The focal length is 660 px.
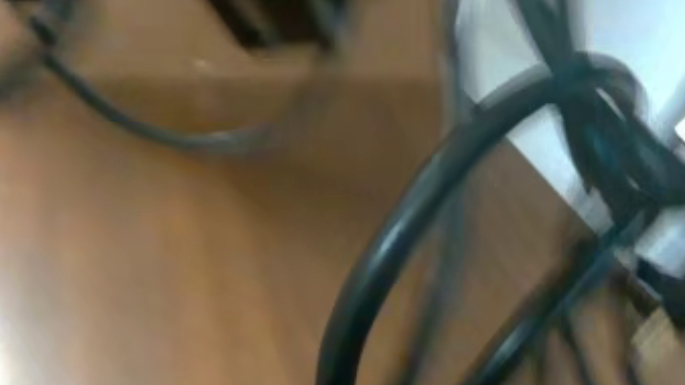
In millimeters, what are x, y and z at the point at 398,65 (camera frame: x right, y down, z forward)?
(95, -209, 1099)

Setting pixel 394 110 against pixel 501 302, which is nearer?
pixel 501 302

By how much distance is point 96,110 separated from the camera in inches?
35.64

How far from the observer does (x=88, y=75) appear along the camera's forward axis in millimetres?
977

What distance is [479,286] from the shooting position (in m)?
0.70

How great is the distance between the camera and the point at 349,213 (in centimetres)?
78.0

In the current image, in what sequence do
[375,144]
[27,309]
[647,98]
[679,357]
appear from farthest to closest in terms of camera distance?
1. [375,144]
2. [647,98]
3. [679,357]
4. [27,309]

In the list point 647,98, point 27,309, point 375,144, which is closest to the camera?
point 27,309

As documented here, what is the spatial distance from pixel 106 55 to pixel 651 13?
719 millimetres

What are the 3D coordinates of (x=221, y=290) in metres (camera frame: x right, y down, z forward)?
(-0.115, 0.096, 0.647)

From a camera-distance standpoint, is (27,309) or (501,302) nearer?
(27,309)

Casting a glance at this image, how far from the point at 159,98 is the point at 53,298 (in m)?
0.41

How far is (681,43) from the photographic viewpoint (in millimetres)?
657

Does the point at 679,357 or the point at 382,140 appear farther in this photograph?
the point at 382,140

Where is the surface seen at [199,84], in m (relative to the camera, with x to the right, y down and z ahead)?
(-0.209, -0.159, 1.004)

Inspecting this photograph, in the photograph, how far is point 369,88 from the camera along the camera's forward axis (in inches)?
42.17

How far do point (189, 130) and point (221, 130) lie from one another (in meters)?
0.04

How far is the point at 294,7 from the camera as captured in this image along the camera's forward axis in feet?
0.52

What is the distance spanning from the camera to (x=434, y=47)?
109.8cm

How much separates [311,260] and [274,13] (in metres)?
0.55

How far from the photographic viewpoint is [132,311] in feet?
2.00

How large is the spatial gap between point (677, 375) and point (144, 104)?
0.74 metres

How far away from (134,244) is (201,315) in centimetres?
12.4
